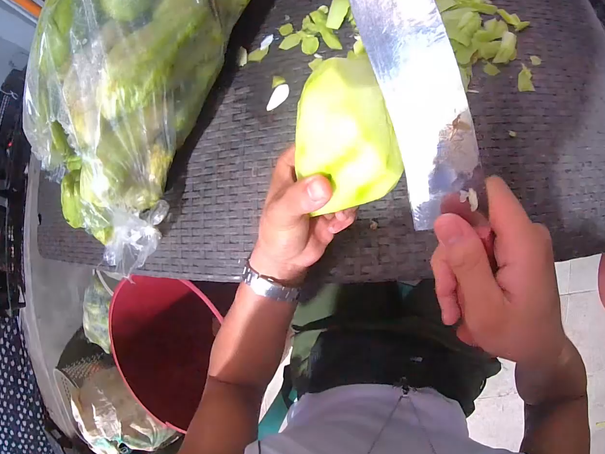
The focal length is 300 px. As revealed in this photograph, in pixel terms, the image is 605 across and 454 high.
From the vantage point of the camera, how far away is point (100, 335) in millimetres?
1031

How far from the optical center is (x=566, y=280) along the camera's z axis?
77.3cm

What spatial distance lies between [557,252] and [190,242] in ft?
1.519

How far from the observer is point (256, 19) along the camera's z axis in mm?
365

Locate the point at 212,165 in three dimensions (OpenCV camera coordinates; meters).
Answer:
(-0.121, -0.079, 0.381)

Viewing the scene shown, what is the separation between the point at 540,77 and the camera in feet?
0.824

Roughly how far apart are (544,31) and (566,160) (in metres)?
0.194

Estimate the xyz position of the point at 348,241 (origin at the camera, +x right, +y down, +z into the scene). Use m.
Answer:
(0.050, 0.016, 0.326)

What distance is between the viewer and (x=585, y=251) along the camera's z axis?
24.0 cm

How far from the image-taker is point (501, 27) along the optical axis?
0.263m

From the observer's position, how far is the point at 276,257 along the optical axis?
261mm

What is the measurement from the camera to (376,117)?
15.5cm

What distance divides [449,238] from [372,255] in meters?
0.168

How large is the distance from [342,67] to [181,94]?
225mm

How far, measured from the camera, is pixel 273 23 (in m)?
0.361

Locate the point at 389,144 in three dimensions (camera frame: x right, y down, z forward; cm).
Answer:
(4.9, -4.7, 16.1)

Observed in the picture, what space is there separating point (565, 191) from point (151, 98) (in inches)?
18.43
